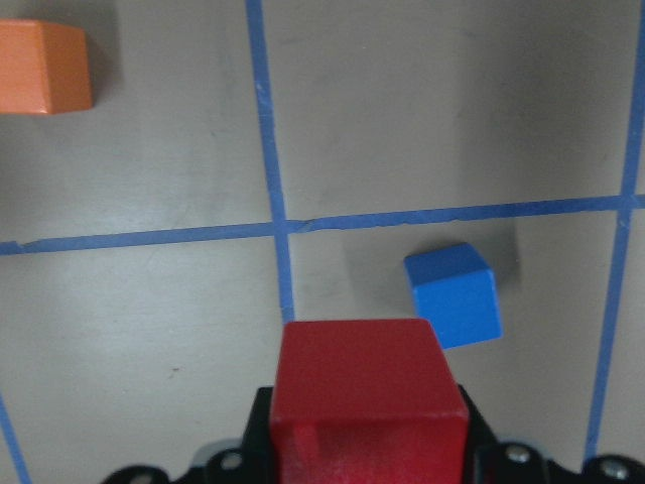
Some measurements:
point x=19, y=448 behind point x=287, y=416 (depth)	280 mm.
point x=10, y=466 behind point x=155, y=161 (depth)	86 mm.
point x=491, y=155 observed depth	311 mm.
